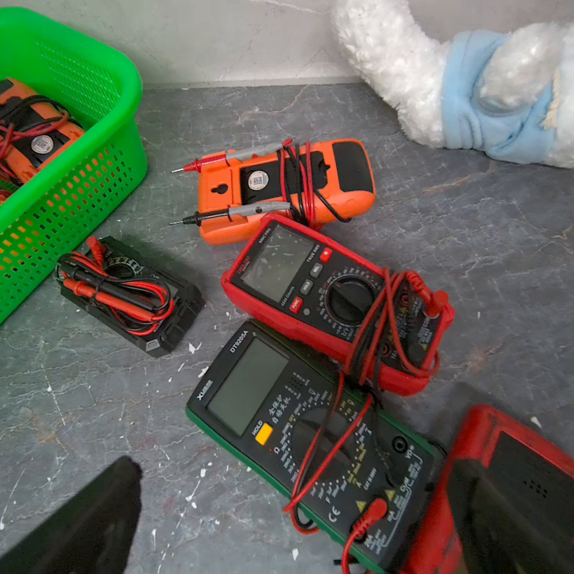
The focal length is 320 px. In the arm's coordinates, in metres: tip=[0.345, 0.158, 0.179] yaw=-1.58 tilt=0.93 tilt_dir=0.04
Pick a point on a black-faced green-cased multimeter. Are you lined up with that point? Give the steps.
Black-faced green-cased multimeter: pixel (305, 432)
Going straight down, the gripper lands at: (314, 465)
Error right in the picture: about -0.006 m
Error up in the picture: about 0.019 m
Picture right, in the arm's axes = (cos(yaw), sin(yaw)) = (cos(-1.58), sin(-1.58)) = (-0.009, -1.000)
Picture up, in the arm's axes = (-sin(yaw), cos(yaw)) = (1.000, -0.009)
Move = error right * picture right + error up * picture up = -0.006 * (-0.009, -1.000) + 0.019 * (1.000, -0.009) = (0.019, 0.006) m
Goal = tip + move = (0.345, 0.158) + (0.019, 0.006) = (0.364, 0.164) m
Distance to move = sqrt(0.019^2 + 0.006^2) = 0.01992 m
Lined up (within 0.02 m)? 0.01992 < 0.02, so yes
